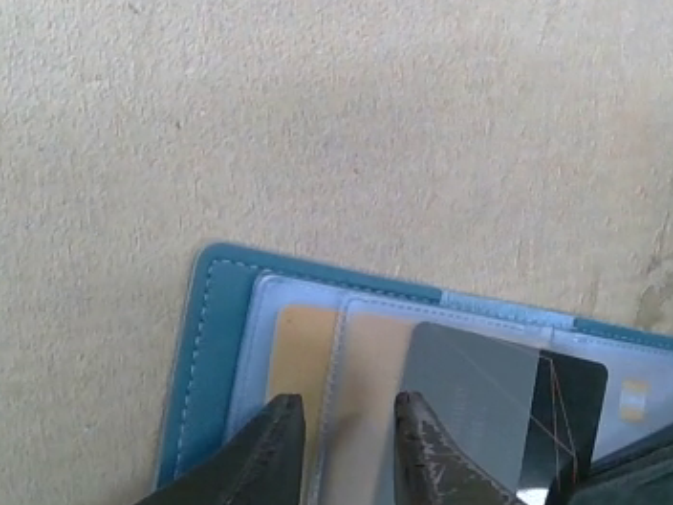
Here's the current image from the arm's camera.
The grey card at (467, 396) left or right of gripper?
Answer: right
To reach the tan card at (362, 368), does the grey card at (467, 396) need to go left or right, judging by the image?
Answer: left
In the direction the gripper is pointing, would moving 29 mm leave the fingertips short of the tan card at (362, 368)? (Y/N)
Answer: N.
